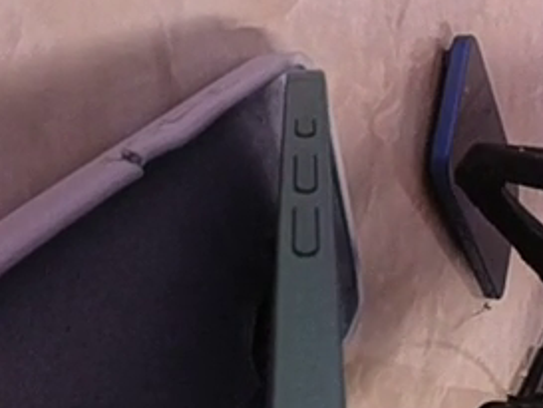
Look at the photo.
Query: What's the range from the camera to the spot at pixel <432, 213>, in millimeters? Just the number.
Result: 271
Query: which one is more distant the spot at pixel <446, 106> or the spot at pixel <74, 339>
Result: spot at pixel <446, 106>
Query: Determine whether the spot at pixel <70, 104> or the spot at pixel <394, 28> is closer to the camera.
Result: spot at pixel <70, 104>
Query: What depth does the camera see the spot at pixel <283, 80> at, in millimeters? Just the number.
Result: 156
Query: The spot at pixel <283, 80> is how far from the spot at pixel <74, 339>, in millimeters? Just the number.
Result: 78
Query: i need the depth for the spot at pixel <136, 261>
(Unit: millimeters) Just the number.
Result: 118
